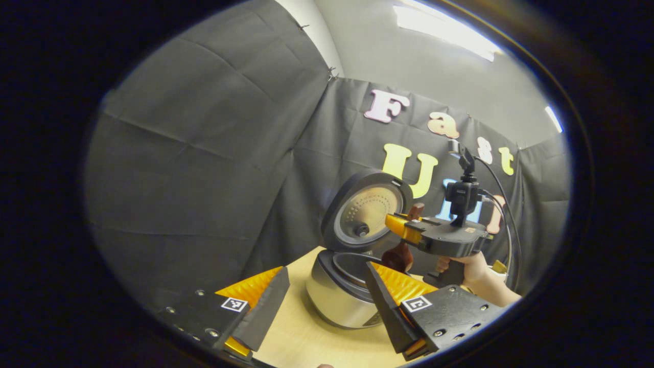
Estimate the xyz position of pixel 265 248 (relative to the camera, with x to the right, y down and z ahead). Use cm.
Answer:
(-34.4, 39.7, 80.6)

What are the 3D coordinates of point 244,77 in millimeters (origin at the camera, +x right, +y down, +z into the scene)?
(-357, -530, 483)

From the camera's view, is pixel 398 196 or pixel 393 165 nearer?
pixel 398 196

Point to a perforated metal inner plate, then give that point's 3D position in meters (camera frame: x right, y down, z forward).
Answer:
(365, 214), at (0.097, 0.083, 0.400)

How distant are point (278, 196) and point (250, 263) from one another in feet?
1.50

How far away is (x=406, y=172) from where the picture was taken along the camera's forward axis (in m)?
0.87

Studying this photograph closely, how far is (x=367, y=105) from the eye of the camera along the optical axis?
3.365ft

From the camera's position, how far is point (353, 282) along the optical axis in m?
0.24

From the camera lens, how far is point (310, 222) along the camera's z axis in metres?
0.85

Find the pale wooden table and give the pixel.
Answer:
(306, 340)

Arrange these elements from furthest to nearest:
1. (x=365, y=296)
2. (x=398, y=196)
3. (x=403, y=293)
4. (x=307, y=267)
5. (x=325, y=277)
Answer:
(x=307, y=267) → (x=398, y=196) → (x=325, y=277) → (x=365, y=296) → (x=403, y=293)

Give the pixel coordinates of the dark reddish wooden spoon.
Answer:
(400, 255)

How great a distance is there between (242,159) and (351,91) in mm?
1009

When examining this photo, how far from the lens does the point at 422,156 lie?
34.23 inches

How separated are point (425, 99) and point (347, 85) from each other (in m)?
0.68

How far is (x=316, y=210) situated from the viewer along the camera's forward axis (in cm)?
85.8

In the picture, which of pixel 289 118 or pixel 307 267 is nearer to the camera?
pixel 307 267

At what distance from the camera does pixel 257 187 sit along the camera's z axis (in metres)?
0.72

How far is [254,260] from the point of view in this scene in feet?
2.45

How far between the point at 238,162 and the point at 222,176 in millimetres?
99
